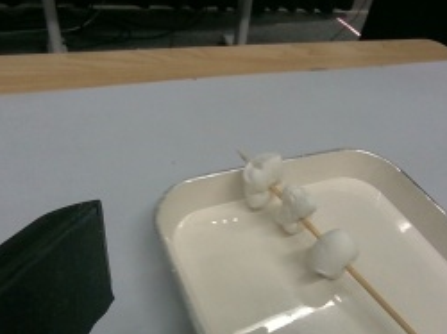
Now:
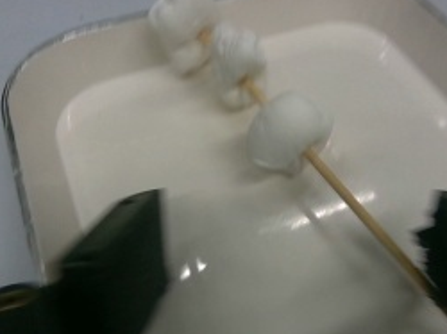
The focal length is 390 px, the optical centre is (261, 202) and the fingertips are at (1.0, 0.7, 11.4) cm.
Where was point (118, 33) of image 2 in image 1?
[216, 180]
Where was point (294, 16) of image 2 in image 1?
[322, 174]
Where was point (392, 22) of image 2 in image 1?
[381, 181]
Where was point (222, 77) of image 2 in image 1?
[291, 216]
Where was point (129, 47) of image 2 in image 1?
[219, 188]
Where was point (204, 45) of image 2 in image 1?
[272, 191]
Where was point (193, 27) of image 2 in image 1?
[270, 183]
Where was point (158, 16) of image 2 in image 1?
[250, 176]
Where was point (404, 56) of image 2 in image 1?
[389, 202]
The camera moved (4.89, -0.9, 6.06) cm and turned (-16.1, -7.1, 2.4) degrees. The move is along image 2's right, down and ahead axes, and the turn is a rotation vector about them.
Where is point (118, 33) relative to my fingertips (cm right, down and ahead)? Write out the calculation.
In image 1: (216, 180)
Lens distortion: small
Without the rotation = (216, 180) rotated by (16.1, 7.1, -2.4) degrees = (260, 67)
Disparity in x = 260 - 118 = 142 px
Pixels from centre = 260 - 261 = -1 px
Depth = (focal length * move right - pixels from centre * move ahead) / disparity = (390 * 4.89 - (-1) * 6.06) / 142 = (1907.1 - (-6.06)) / 142 = 1913.16 / 142 = 13.5 cm
Right of the camera = (x - centre x) * depth / focal length = (118 - 261) * 13.5 / 390 = -5.0 cm
Down from the camera = (y - centre y) * depth / focal length = (33 - 202) * 13.5 / 390 = -5.8 cm
Offset = (right, down, depth) - fingertips = (-5.0, -5.8, 13.5) - (1.0, 0.7, 11.4) = (-6.0, -6.5, 2.1) cm
If I closed now, would that point be between the fingertips? no
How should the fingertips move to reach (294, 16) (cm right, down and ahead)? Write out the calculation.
In image 1: (322, 174)
Lens distortion: small
Without the rotation = (322, 174) rotated by (16.1, 7.1, -2.4) degrees = (375, 52)
Disparity in x = 375 - 294 = 81 px
Pixels from centre = 375 - 261 = 114 px
Depth = (focal length * move right - pixels from centre * move ahead) / disparity = (390 * 4.89 - 114 * 6.06) / 81 = (1907.1 - 690.84) / 81 = 1216.26 / 81 = 15.0 cm
Right of the camera = (x - centre x) * depth / focal length = (294 - 261) * 15.0 / 390 = 1.3 cm
Down from the camera = (y - centre y) * depth / focal length = (16 - 202) * 15.0 / 390 = -7.2 cm
Offset = (right, down, depth) - fingertips = (1.3, -7.2, 15.0) - (1.0, 0.7, 11.4) = (0.3, -7.9, 3.6) cm
If I closed now, would that point be between the fingertips? no
